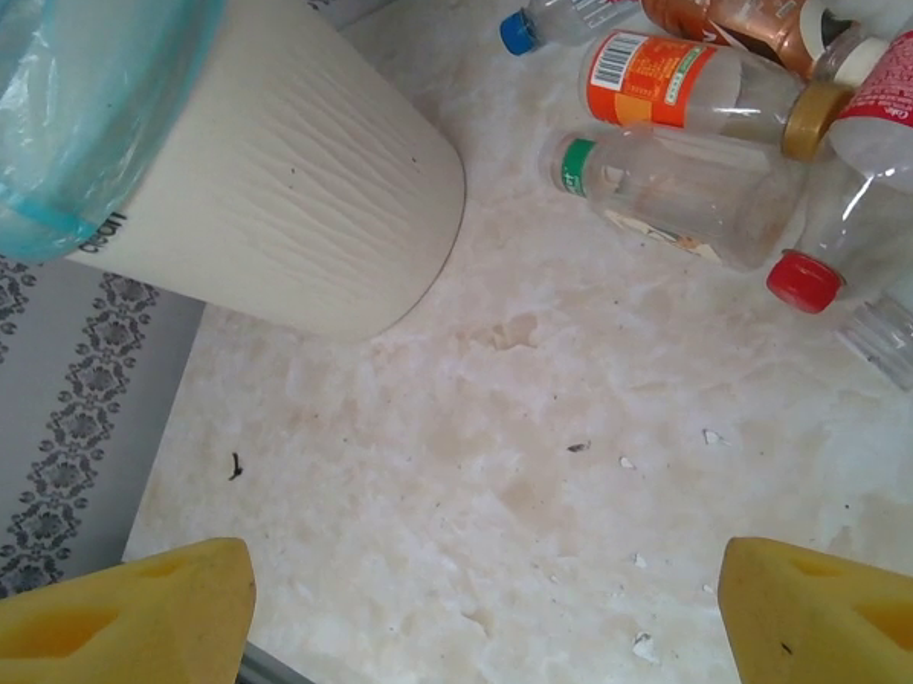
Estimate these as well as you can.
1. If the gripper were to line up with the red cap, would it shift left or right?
Right, that's it.
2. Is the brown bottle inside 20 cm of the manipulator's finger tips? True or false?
False.
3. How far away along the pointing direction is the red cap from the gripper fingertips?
19.2 cm.
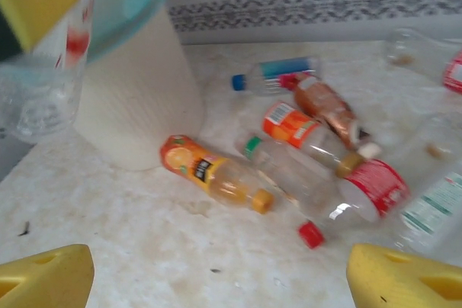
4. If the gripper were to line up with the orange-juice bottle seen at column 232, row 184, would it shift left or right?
Right, that's it.
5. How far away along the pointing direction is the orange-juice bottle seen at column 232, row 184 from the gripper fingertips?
27.7 cm.
